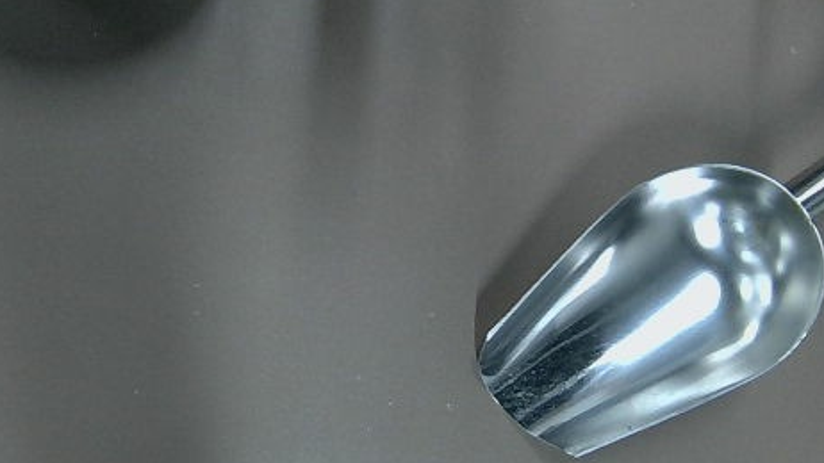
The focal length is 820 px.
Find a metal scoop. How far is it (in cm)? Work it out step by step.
Location: (691, 289)
Endpoints: (676, 171), (771, 367)
Apparent span = √((771 - 676)² + (367 - 171)²) = 218 px
Real span ≈ 9.4 cm
Depth = focal length × real span / apparent span = 820 × 9.4 / 218 = 35.4 cm
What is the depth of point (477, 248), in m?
0.376
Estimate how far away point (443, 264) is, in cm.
37.5
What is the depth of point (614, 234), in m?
0.357
